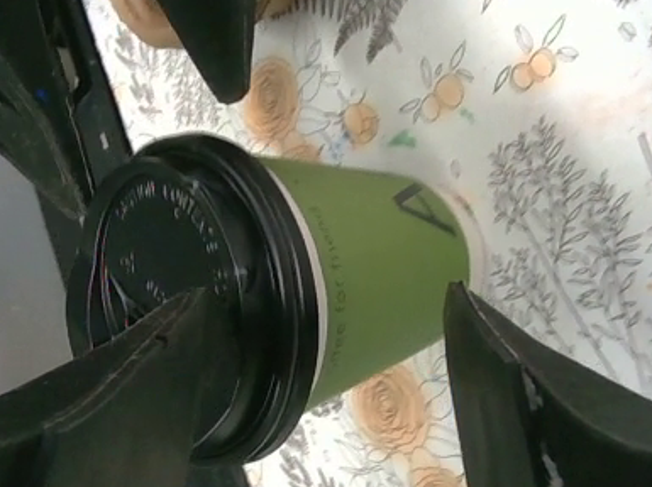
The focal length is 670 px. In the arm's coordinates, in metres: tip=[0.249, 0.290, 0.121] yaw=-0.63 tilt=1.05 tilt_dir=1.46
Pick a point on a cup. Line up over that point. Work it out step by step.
Cup: at (329, 261)
Where the gripper would land: (328, 303)
Gap right in the picture ≈ -0.006 m
Gap up in the picture ≈ 0.009 m
Picture right, in the arm's axes = (cos(yaw), sin(yaw)) = (cos(-0.63), sin(-0.63)) = (0.808, -0.589)
Picture up, in the arm's axes = (-sin(yaw), cos(yaw)) = (0.589, 0.808)
Move = gap right × picture right + gap up × picture up = -0.006 × (0.808, -0.589) + 0.009 × (0.589, 0.808) = (0.000, 0.011) m
Target = tip + move = (0.249, 0.290) + (0.000, 0.011) = (0.249, 0.301) m
Distance to move = √(0.000² + 0.011²) = 0.011 m
Lined up before the move (within 0.02 m)? 0.011 < 0.02, so yes
